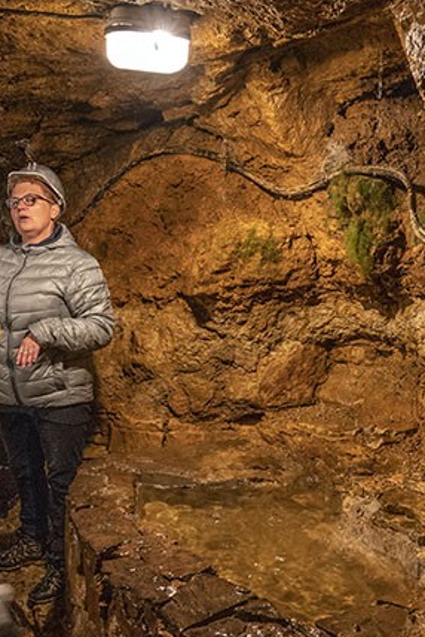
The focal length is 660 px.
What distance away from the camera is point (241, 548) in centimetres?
338

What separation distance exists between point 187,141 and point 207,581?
3362 millimetres

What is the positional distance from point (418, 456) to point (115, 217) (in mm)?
3104

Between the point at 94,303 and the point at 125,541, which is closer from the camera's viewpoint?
the point at 125,541

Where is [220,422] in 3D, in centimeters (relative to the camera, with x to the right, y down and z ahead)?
(7, 84, 502)

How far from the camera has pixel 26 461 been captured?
4.52 meters

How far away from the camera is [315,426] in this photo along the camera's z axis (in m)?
4.53

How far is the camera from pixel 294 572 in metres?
3.09

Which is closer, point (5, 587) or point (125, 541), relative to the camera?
point (5, 587)

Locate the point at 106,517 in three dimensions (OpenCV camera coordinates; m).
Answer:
(-0.62, 1.19, 3.75)

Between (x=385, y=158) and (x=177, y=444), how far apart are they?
2.56 m

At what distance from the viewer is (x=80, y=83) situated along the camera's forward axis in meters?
4.64

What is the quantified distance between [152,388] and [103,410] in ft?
1.72

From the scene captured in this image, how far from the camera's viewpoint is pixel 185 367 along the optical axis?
17.0 ft

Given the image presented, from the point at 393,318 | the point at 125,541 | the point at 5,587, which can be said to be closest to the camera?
the point at 5,587

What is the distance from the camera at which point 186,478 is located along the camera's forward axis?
14.4 feet

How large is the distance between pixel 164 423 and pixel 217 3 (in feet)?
9.93

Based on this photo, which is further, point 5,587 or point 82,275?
point 82,275

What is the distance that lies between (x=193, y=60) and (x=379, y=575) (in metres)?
3.17

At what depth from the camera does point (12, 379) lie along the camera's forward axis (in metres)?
4.25

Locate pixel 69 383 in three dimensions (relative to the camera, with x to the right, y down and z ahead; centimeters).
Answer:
(-92, 45, 424)

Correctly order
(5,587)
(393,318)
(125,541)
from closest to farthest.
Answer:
(5,587) → (125,541) → (393,318)

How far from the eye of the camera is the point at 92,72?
4.46 m
